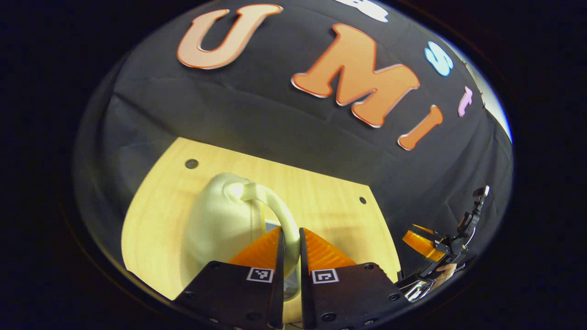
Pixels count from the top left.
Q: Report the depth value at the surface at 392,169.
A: Approximately 71.4 centimeters
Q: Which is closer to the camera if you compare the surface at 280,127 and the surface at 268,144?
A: The surface at 280,127
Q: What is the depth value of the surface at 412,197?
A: Approximately 86.0 centimeters
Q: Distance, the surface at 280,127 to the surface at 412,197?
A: Approximately 114.4 centimeters
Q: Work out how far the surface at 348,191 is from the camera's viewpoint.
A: Approximately 77.3 centimeters
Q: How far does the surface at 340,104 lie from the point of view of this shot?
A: Approximately 41.5 centimeters
